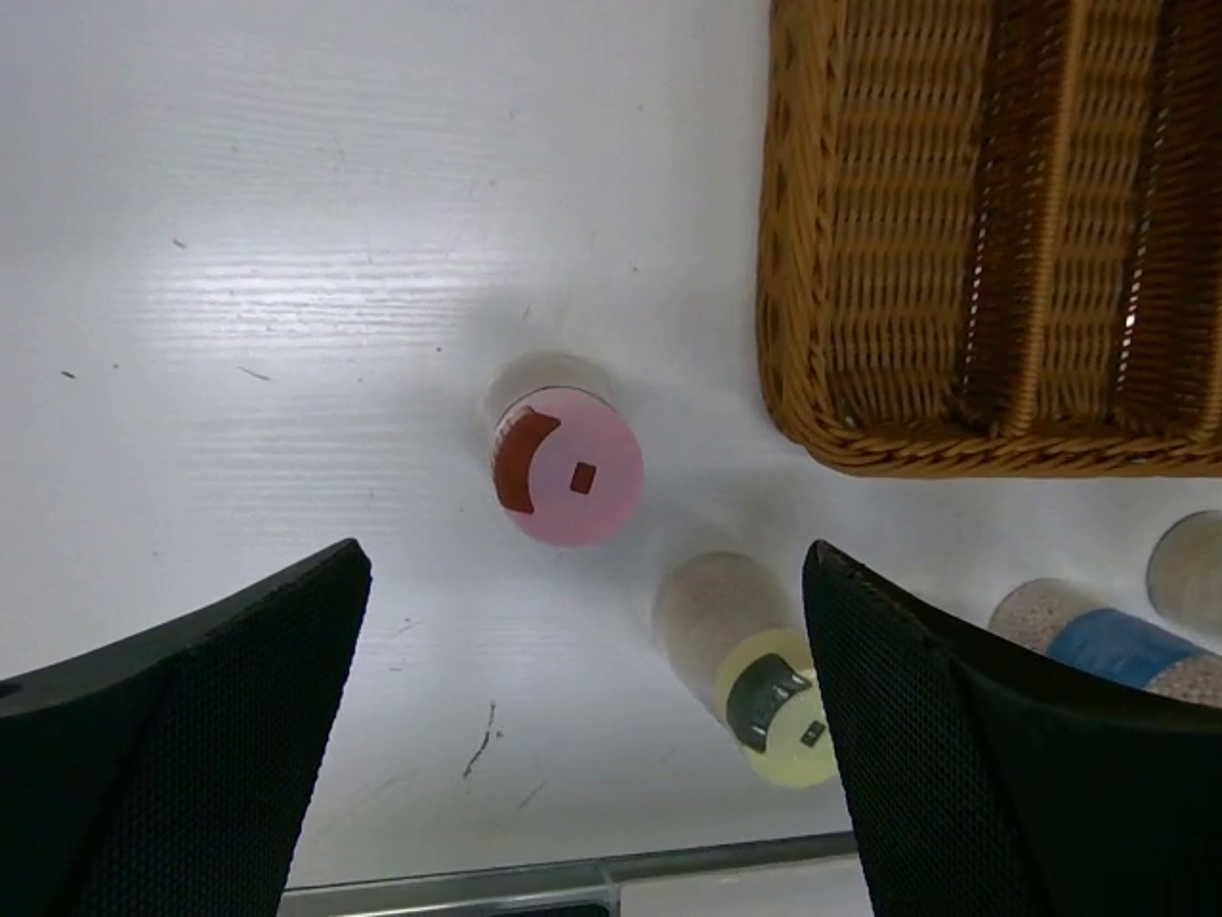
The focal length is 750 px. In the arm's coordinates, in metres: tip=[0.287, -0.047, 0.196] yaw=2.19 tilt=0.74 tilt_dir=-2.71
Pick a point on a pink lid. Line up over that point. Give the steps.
Pink lid: at (566, 463)
Going straight down, the gripper lands at: (546, 478)
Error right in the picture ≈ 0.006 m
Error up in the picture ≈ 0.005 m
Picture right, in the arm's axes = (cos(yaw), sin(yaw)) = (cos(2.19), sin(2.19)) = (-0.580, 0.814)
Picture up, in the arm's axes = (-sin(yaw), cos(yaw)) = (-0.814, -0.580)
Move = error right · picture right + error up · picture up = 0.006 · (-0.580, 0.814) + 0.005 · (-0.814, -0.580) = (-0.008, 0.002) m
New position = tip + move = (0.287, -0.047) + (-0.008, 0.002) = (0.279, -0.045) m
Distance to move = √((-0.008)² + 0.002²) = 0.008 m
Lined up already (within 0.02 m)? 0.008 < 0.02, so yes
